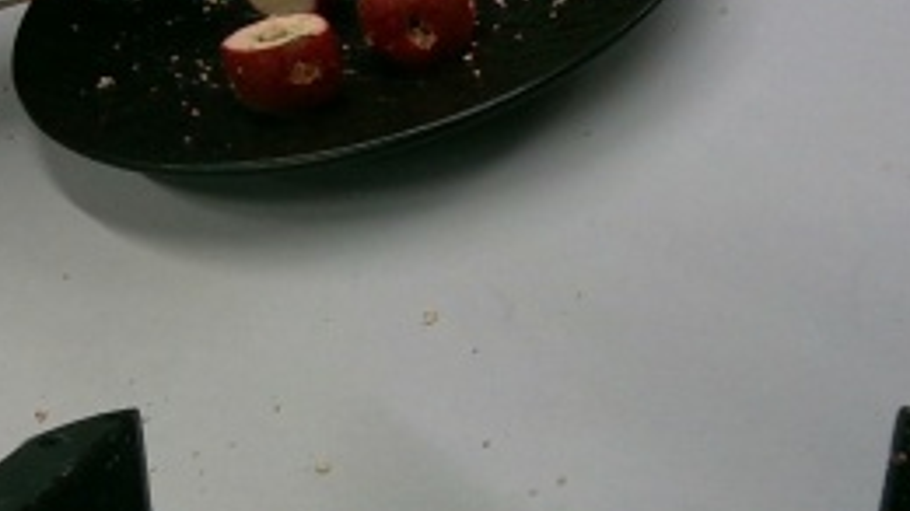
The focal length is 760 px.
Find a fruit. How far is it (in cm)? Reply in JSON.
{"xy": [418, 1], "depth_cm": 18.6}
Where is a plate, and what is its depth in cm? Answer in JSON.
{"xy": [117, 78], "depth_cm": 21.5}
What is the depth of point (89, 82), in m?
0.214
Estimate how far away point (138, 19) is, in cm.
23.8
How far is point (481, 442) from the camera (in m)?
0.141
